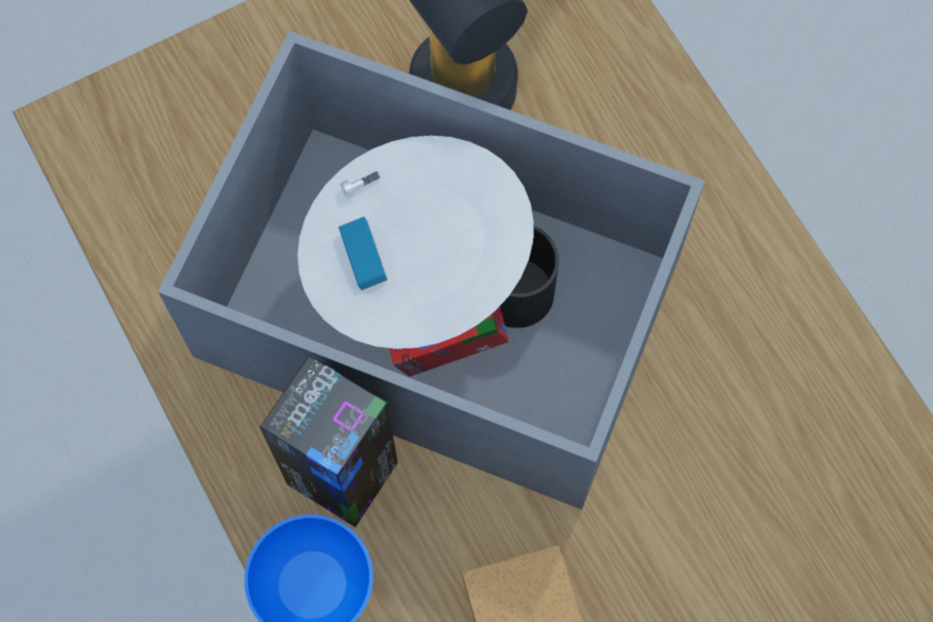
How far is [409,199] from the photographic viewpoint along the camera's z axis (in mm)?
1363

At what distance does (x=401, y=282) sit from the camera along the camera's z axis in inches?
52.27

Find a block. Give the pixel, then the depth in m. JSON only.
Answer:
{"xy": [362, 253], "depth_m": 1.329}

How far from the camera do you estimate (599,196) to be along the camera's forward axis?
4.596 ft

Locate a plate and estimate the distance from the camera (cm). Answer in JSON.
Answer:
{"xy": [423, 240], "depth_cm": 134.2}

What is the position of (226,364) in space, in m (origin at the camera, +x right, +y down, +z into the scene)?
(-0.216, 0.049, 1.417)

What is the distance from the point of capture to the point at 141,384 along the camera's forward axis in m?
2.325

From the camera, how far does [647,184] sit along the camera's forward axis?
4.395ft

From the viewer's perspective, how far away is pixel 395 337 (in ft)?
4.243

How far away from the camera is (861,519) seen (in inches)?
54.63

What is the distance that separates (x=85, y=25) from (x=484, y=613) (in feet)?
5.022

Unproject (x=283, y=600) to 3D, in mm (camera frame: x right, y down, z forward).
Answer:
(-158, 250, 1362)

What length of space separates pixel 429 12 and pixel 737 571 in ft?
1.816

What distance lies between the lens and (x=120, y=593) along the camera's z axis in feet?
7.286

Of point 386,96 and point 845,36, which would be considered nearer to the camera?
point 386,96

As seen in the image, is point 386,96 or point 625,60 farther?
point 625,60

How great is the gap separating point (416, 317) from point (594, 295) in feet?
0.727

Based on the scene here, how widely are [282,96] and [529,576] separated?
18.44 inches

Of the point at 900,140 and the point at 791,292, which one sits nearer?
the point at 791,292
